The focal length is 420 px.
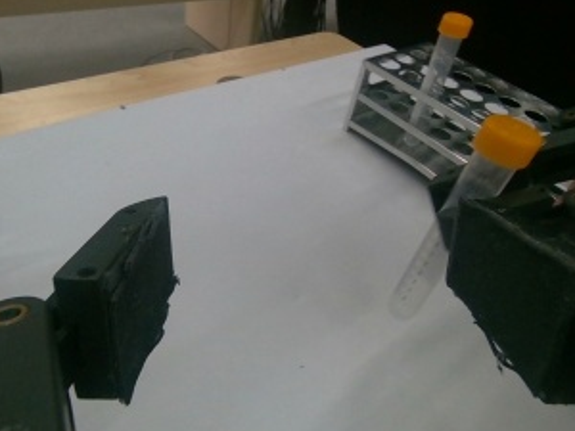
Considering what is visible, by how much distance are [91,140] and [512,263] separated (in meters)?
0.336

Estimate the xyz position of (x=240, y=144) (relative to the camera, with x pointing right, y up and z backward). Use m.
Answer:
(-0.042, 0.063, -0.370)

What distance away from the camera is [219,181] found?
33.1 cm

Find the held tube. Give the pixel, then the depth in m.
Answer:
[483, 179], 0.161 m

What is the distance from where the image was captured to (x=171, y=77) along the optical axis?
0.474m

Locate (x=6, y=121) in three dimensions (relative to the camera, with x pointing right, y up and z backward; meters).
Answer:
(-0.258, 0.087, -0.369)

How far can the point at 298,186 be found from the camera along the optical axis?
343mm

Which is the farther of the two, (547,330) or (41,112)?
(41,112)

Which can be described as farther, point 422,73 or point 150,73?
point 150,73

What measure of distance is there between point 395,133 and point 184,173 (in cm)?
19.9

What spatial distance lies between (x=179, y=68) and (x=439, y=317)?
0.400 m

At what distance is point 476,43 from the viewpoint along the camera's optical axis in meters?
1.083

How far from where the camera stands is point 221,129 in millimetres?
383

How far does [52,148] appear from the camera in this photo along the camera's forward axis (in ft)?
1.057

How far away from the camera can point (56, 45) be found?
1832 mm

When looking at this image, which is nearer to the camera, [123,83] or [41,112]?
[41,112]

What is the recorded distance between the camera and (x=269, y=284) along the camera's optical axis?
26.8 cm

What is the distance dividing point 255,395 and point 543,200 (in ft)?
0.526
